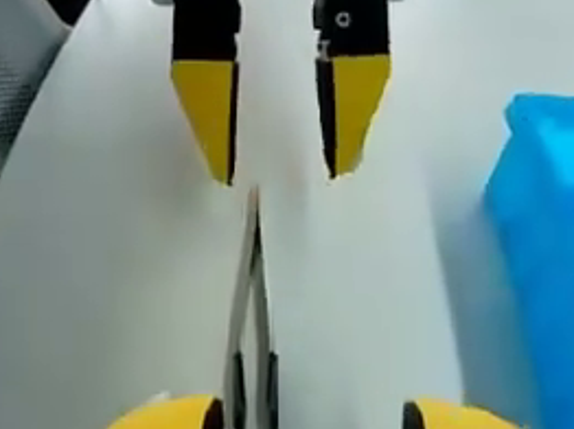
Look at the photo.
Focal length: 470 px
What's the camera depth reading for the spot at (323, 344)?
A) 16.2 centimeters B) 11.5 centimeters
A
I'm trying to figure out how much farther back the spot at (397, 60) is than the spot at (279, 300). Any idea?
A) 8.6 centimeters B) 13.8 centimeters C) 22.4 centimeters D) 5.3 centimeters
A
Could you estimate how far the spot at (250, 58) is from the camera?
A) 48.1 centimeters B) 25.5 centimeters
B
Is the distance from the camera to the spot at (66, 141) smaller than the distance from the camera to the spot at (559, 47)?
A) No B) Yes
B
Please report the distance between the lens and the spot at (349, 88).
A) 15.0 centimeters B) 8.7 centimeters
A
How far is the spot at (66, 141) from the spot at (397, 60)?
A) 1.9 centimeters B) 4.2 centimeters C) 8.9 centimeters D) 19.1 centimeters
D
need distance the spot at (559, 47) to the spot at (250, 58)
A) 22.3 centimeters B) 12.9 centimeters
A
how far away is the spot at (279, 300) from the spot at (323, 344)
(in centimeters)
2.3 centimeters
